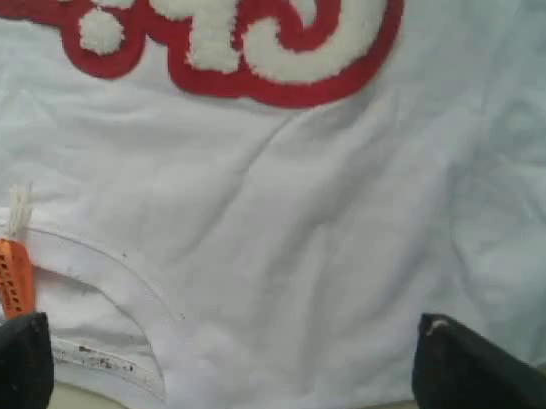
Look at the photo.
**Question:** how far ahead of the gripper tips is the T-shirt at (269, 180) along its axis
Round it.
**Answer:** 5 inches.

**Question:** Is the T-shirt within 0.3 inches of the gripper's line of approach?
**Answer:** No.

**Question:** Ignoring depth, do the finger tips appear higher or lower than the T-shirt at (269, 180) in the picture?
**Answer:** Lower.

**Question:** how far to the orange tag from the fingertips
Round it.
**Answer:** 6 inches.

